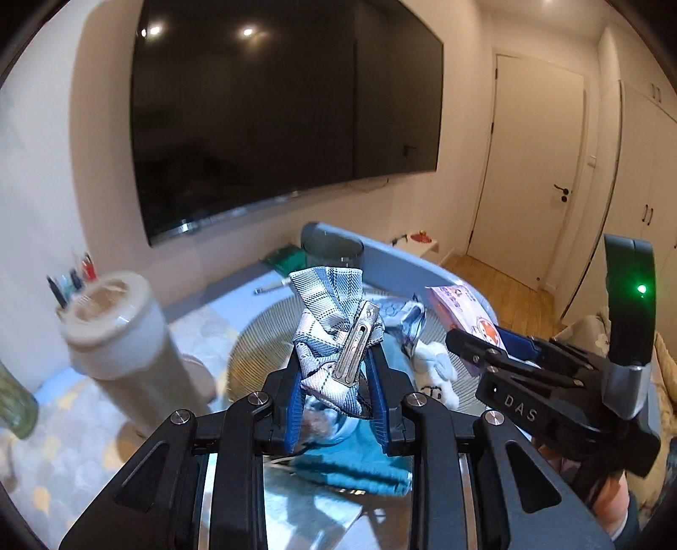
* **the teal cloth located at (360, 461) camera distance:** 15.3 centimeters
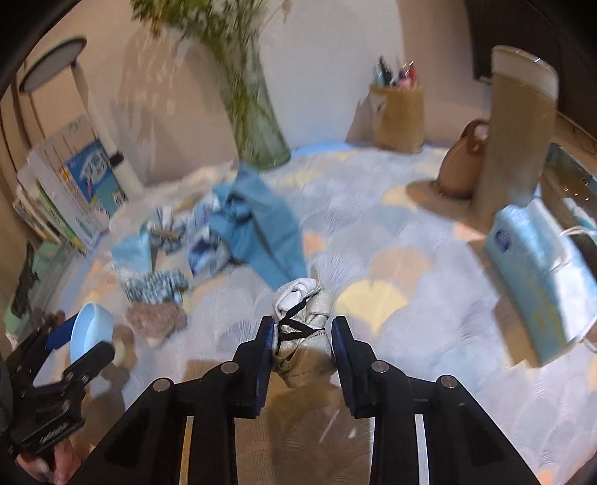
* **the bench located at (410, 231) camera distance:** 20.5 centimeters
